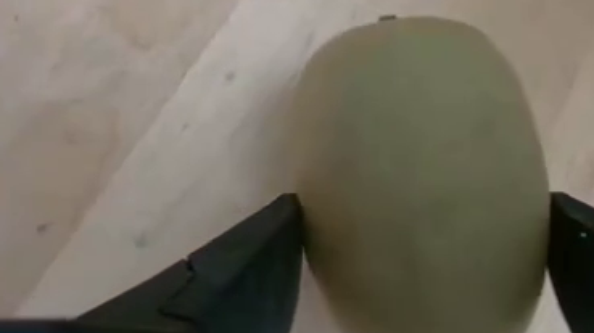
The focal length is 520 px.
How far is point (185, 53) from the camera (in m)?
0.118
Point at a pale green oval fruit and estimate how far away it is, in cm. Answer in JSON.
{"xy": [422, 185], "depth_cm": 8.9}
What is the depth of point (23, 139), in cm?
10.2
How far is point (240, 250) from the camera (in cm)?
7.7
